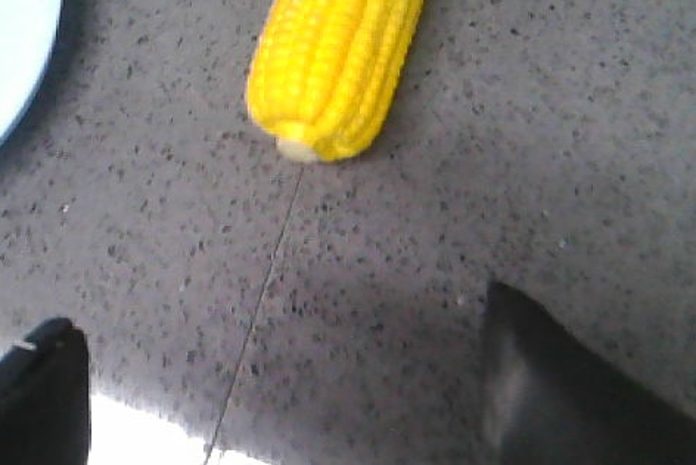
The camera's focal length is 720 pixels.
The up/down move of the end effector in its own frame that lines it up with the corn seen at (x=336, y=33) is 30 mm up.
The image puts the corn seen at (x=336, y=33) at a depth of 229 mm.
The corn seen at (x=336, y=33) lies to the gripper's right.
